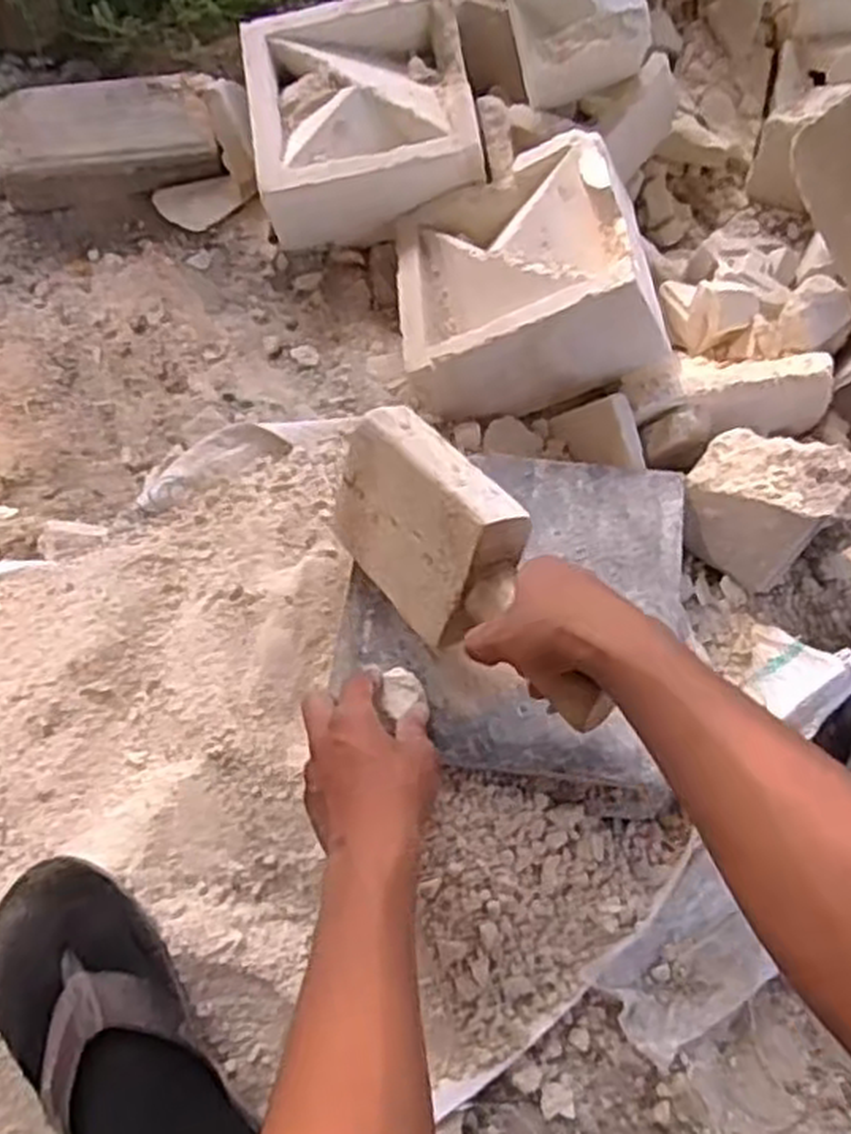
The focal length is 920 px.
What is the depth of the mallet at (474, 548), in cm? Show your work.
Edge pixels: (347, 444), (611, 710)
Real size ≈ 24.4 cm
Size in pixels = √((611 − 347)² + (710 − 444)²) = 375 px
Depth = focal length × real size / size in pixels = 920 × 24.4 / 375 = 59.9 cm
